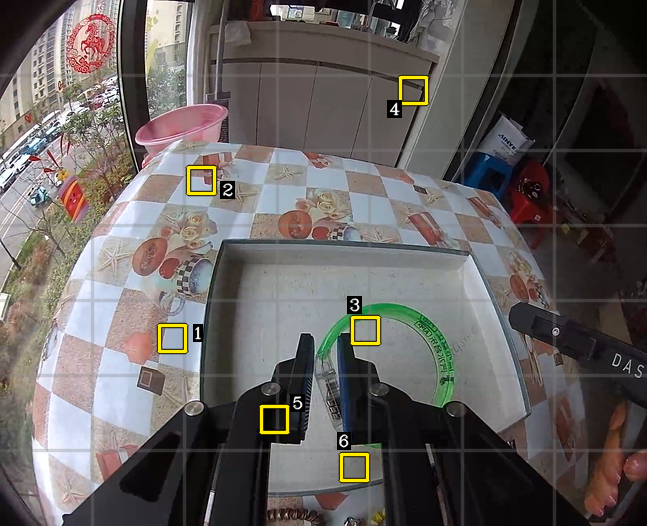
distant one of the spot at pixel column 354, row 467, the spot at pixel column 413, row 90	The spot at pixel column 413, row 90
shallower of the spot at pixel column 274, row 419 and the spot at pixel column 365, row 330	The spot at pixel column 274, row 419
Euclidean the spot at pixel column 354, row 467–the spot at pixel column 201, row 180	390 millimeters
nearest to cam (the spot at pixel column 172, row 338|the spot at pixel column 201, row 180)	The spot at pixel column 172, row 338
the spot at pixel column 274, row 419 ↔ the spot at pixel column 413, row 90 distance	1492 millimeters
